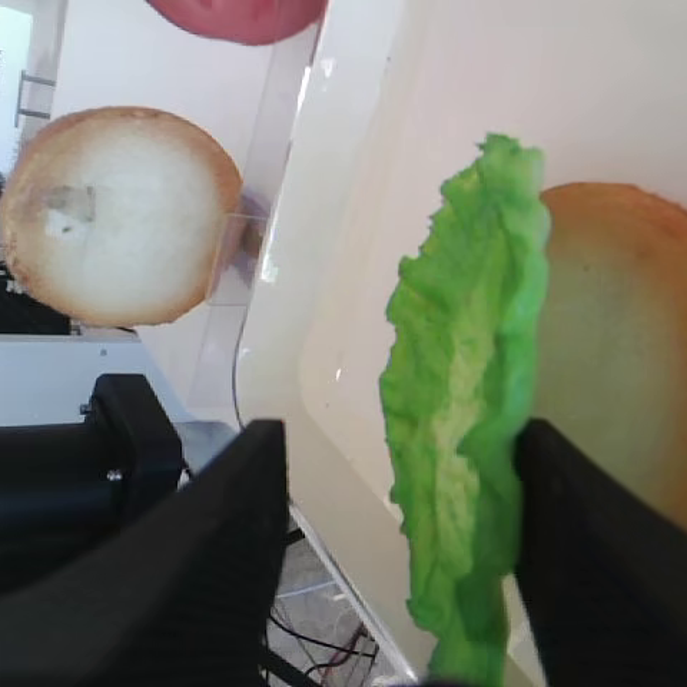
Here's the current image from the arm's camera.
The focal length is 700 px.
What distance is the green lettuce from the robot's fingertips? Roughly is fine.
24 mm.
